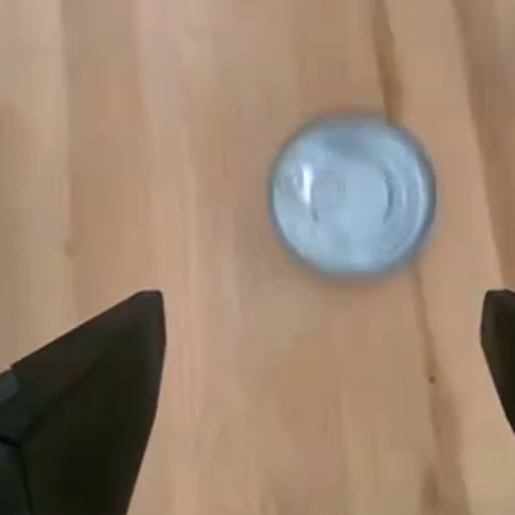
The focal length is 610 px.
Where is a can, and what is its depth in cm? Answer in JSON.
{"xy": [351, 193], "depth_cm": 31.2}
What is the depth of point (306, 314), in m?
0.333
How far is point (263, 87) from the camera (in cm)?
35.8
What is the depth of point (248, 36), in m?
0.365
